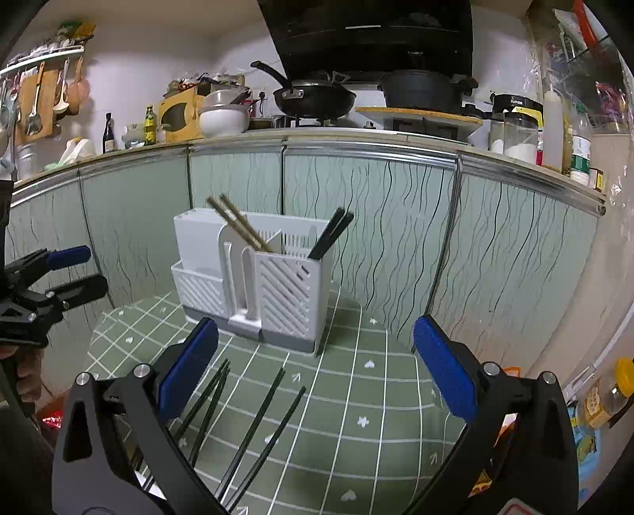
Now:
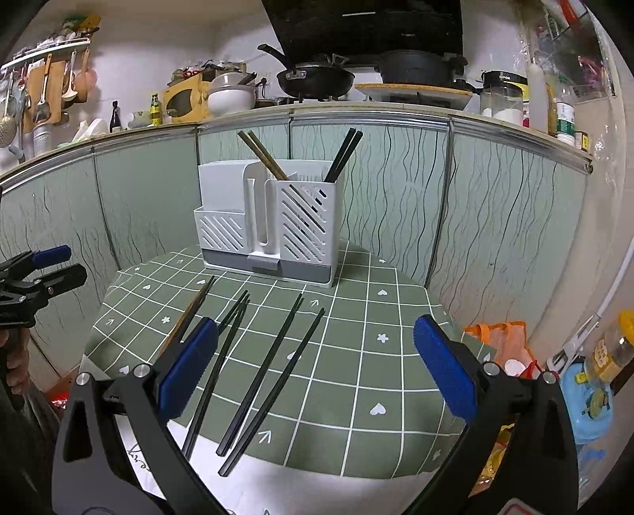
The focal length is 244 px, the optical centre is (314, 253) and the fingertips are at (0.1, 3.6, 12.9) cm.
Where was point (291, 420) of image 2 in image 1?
[267, 500]
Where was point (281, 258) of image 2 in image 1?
[262, 327]
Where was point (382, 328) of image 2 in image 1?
[364, 410]
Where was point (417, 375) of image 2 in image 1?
[392, 463]
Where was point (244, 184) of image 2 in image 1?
[220, 250]
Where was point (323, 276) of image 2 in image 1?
[307, 347]
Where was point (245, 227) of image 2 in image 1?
[224, 293]
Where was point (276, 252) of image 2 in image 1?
[257, 320]
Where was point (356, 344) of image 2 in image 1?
[335, 428]
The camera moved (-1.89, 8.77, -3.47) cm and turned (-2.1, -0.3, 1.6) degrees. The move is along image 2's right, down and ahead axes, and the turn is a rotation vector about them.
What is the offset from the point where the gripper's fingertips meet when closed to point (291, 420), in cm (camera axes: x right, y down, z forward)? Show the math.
Match in image 1: (267, 500)
Lens distortion: too large to triangulate
Estimated depth: about 18.7 cm
Right of the camera: about -2.1 cm
Down from the camera: about 15.5 cm
Offset = (right, down, depth) - fingertips = (-2.1, 15.5, 18.7) - (0.1, 3.6, 12.9) = (-2.2, 11.9, 5.8) cm
Between the fingers? no
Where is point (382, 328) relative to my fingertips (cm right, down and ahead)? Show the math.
Match in image 1: (364, 410)
Lens distortion: too large to triangulate
Estimated depth: about 29.6 cm
Right of the camera: about 8.8 cm
Down from the camera: about 9.7 cm
Offset = (right, down, depth) - fingertips = (8.8, 9.7, 29.6) - (0.1, 3.6, 12.9) = (8.7, 6.1, 16.7) cm
Between the fingers? no
